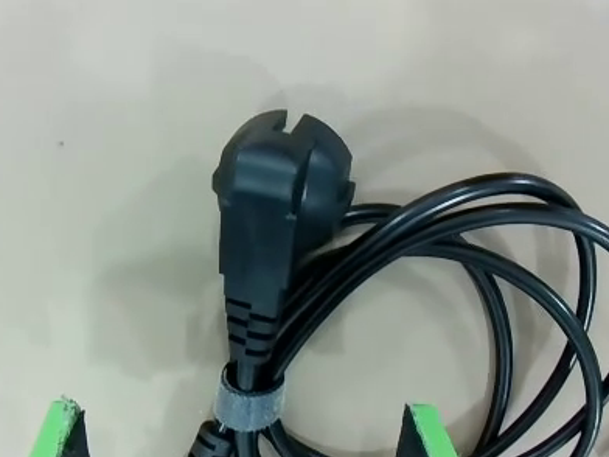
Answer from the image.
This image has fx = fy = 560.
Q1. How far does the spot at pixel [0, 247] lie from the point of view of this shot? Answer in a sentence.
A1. Looking through the camera, the spot at pixel [0, 247] is about 15.9 cm away.

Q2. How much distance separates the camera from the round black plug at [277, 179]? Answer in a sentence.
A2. Seen from the camera, the round black plug at [277, 179] lies at a depth of 11.9 cm.

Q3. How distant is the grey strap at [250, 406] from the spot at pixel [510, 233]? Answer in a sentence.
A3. The estimated distance from the grey strap at [250, 406] to the spot at pixel [510, 233] is 9.9 cm.

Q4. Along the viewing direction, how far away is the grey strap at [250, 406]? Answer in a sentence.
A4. Judging by eye, the grey strap at [250, 406] is 15.2 cm from the camera.

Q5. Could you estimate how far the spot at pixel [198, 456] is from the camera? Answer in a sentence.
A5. The spot at pixel [198, 456] appears at a camera distance of 16.0 cm.

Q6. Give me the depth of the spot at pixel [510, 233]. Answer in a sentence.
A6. From the viewpoint of this photo, the spot at pixel [510, 233] is 17.7 cm away.

